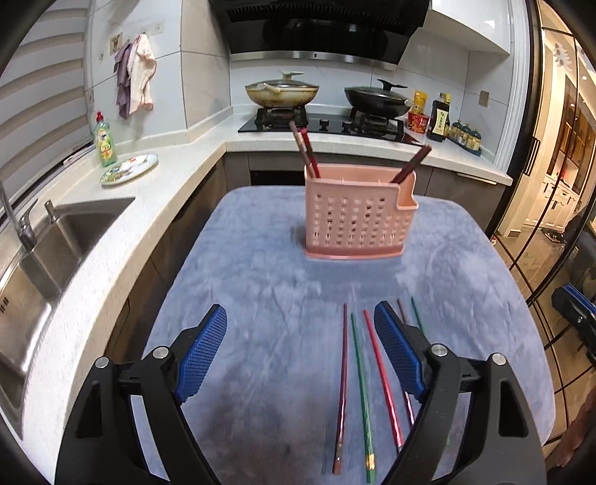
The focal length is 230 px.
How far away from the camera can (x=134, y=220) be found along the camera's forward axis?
355 millimetres

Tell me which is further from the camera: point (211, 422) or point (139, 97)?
point (139, 97)

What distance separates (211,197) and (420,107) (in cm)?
123.7

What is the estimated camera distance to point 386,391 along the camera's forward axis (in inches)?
8.61

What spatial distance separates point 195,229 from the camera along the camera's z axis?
563mm

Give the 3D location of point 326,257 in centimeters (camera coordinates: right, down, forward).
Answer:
(4.9, 2.7, 39.1)

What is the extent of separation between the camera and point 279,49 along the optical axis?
0.849 meters

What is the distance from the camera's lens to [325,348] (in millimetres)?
271

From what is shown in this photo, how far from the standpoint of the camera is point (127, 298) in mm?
280

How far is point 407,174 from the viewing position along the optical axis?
0.949 feet

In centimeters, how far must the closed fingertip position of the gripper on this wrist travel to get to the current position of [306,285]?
22.2

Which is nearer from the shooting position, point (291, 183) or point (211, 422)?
point (211, 422)

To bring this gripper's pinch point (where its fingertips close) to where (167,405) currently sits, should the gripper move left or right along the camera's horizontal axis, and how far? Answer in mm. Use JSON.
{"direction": "left", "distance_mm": 39}

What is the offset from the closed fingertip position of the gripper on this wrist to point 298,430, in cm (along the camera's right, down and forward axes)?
(0.0, 17.3, 5.9)

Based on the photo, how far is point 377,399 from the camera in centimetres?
21.5

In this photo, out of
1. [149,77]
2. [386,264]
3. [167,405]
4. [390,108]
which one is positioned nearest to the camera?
[167,405]

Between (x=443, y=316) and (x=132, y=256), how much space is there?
499 mm

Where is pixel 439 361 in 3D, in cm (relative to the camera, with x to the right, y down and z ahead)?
(5.0, 4.3, 6.2)

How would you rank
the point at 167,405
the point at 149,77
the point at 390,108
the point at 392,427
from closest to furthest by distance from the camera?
the point at 167,405, the point at 392,427, the point at 149,77, the point at 390,108

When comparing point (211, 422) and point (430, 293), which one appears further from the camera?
point (430, 293)

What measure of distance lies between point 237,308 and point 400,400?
25.5 cm

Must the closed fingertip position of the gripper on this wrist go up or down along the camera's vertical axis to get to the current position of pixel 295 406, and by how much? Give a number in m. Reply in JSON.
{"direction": "down", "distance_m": 0.152}

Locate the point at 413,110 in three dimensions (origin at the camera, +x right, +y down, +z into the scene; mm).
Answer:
(676, -771, 1063)

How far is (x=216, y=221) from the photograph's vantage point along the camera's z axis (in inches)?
18.73

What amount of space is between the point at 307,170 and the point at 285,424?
0.331m

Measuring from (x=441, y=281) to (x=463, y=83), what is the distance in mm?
1463

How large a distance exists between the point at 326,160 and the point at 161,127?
0.630 meters
